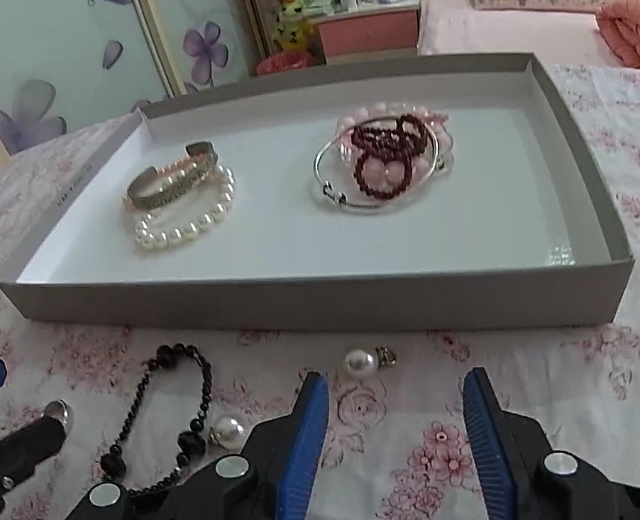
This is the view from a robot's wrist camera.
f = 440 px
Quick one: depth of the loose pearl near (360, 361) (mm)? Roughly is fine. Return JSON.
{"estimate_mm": 152}
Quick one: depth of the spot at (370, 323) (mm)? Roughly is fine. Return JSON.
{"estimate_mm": 161}
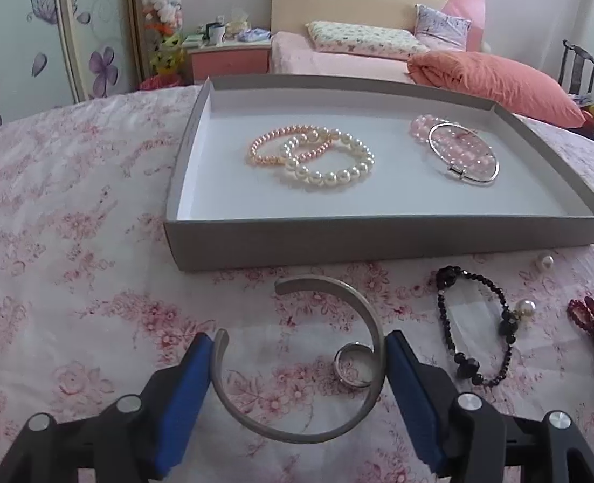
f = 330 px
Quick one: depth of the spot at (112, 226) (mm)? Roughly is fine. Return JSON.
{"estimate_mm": 186}
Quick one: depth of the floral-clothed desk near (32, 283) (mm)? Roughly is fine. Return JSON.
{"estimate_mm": 150}
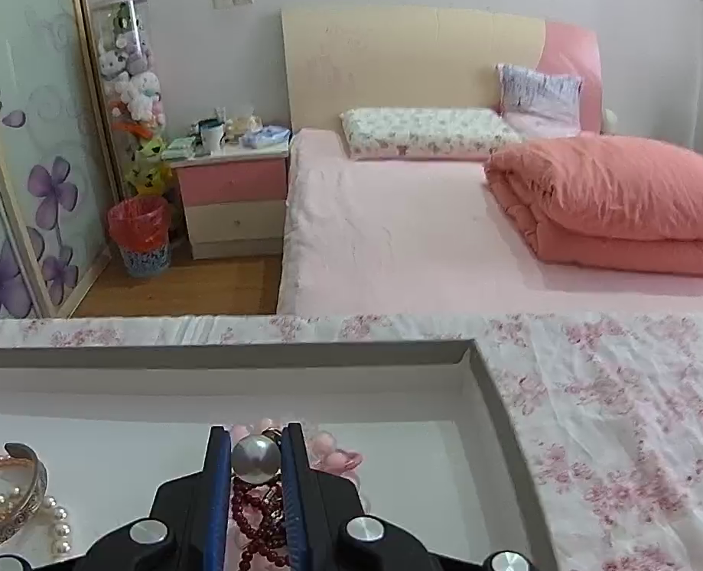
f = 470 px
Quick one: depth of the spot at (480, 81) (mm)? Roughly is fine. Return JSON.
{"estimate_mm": 1907}
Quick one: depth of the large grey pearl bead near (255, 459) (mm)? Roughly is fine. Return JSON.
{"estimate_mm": 117}
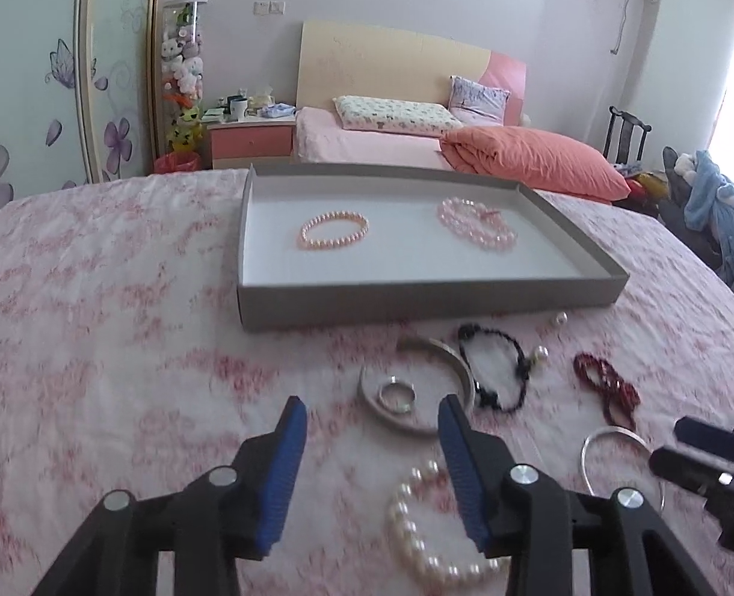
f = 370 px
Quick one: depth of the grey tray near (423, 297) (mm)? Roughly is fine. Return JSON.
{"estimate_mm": 228}
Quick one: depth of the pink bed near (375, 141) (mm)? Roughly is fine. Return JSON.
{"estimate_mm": 1578}
